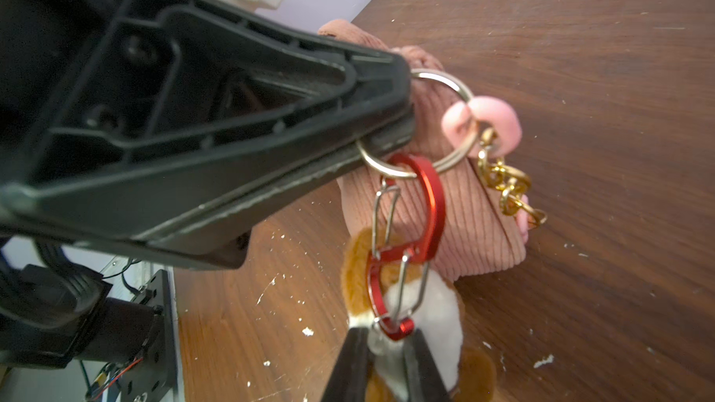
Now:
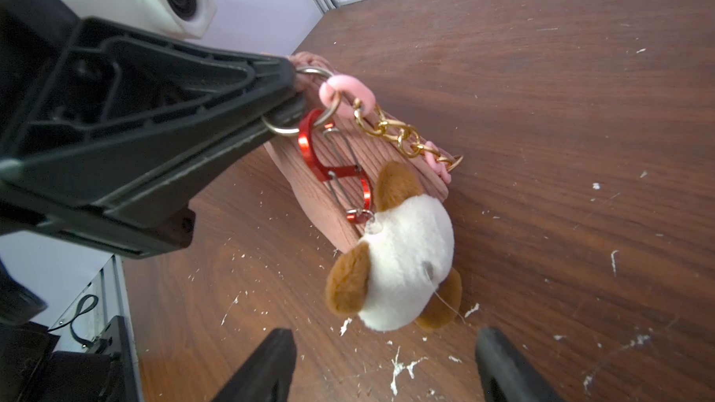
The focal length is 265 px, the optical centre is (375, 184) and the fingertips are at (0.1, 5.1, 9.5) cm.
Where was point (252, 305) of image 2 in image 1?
[289, 291]
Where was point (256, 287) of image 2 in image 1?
[294, 273]
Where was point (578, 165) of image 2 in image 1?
[707, 210]
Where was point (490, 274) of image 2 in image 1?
[571, 323]
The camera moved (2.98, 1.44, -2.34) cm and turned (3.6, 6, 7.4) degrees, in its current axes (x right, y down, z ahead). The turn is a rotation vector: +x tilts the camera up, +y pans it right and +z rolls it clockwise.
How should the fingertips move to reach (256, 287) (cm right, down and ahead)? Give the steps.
Same point in image 1: (294, 273)
Lens distortion: small
Corrected for the turn = (294, 273) rotated by (-3.6, -6, -7.4) degrees = (274, 308)
Disparity in y = 308 - 287 = 21 px
Pixels from centre = 308 - 184 = 124 px
Depth = (focal length · move down - pixels from centre · move ahead) / disparity = (265 · 1.44 - 124 · (-2.34)) / 21 = (381.6 - (-290.16)) / 21 = 671.76 / 21 = 32.0 cm
Right of the camera ≈ -14.5 cm
Down from the camera ≈ 11.7 cm
Offset = (right, down, depth) - fingertips = (-14.5, 11.7, 32.0) - (0.1, 5.1, 9.5) = (-14.6, 6.6, 22.5) cm
Would the fingertips close on that exact spot? no
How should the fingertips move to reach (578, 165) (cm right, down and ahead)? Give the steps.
Same point in image 1: (707, 210)
Lens distortion: small
Corrected for the turn = (707, 210) rotated by (-3.6, -6, -7.4) degrees = (646, 186)
Disparity in x = 646 - 578 = 68 px
Pixels from centre = 646 - 375 = 271 px
Depth = (focal length · move right - pixels from centre · move ahead) / disparity = (265 · 2.98 - 271 · (-2.34)) / 68 = (789.7 - (-634.14)) / 68 = 1423.84 / 68 = 20.9 cm
Right of the camera = (x - centre x) · depth / focal length = (578 - 375) · 20.9 / 265 = 16.0 cm
Down from the camera = (y - centre y) · depth / focal length = (165 - 184) · 20.9 / 265 = -1.5 cm
Offset = (right, down, depth) - fingertips = (16.0, -1.5, 20.9) - (0.1, 5.1, 9.5) = (15.9, -6.6, 11.4) cm
Would the fingertips close on that exact spot? no
